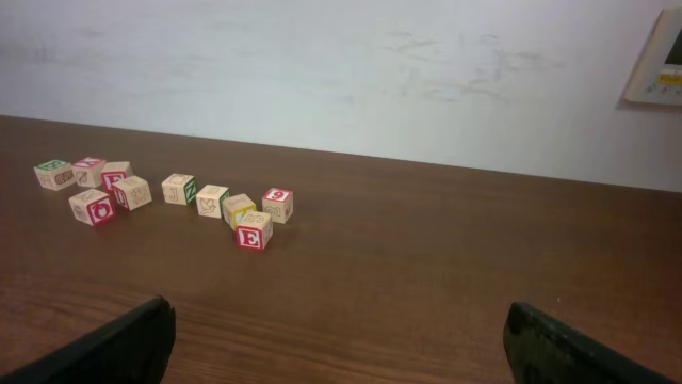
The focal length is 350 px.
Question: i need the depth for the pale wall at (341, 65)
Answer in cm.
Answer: Somewhere near 56.1 cm.

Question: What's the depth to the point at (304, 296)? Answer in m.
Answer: Estimated at 0.328 m.

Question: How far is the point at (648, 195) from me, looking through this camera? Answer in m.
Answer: Estimated at 0.560 m.

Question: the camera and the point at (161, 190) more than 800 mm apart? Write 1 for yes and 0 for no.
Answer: 0

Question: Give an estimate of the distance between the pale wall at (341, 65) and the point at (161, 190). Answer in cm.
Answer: I'd say 33.4 cm.

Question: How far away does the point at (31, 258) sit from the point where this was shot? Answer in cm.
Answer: Estimated at 35.1 cm.

